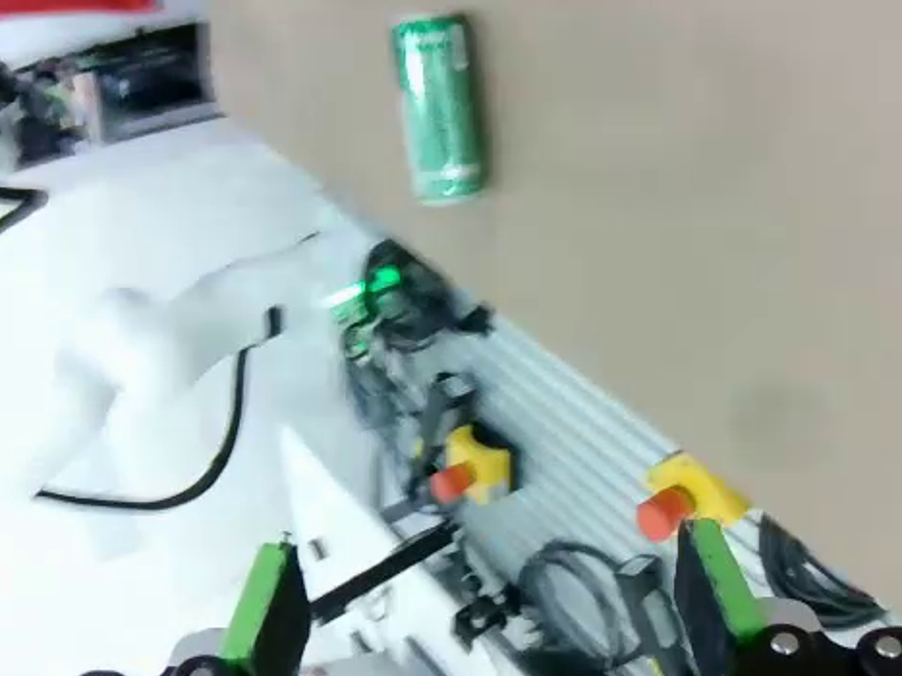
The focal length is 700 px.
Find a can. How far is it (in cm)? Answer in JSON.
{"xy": [427, 43], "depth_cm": 44.2}
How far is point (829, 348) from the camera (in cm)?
34.2
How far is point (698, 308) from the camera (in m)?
0.40
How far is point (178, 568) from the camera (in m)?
2.33
